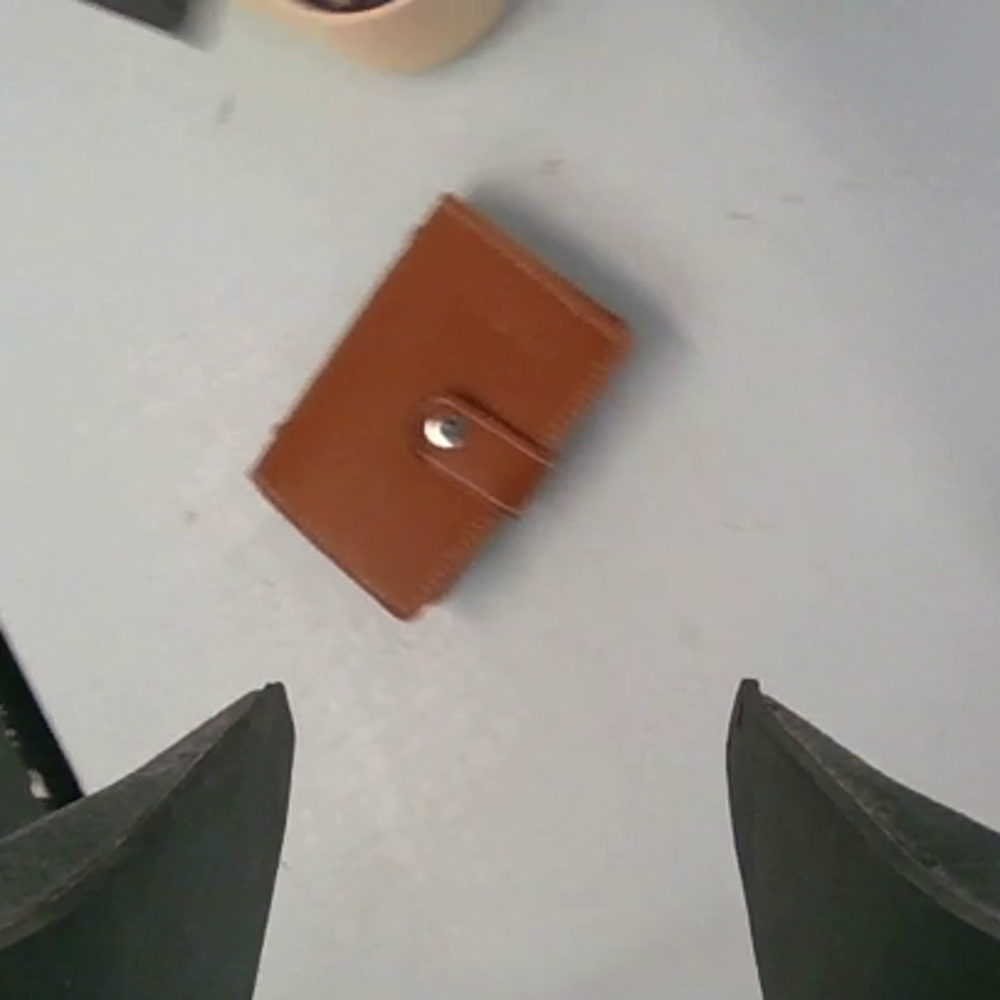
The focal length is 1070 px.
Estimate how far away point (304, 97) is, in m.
0.340
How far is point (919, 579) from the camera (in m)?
0.290
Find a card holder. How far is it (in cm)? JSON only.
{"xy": [460, 381], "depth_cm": 30.2}
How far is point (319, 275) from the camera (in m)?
0.340
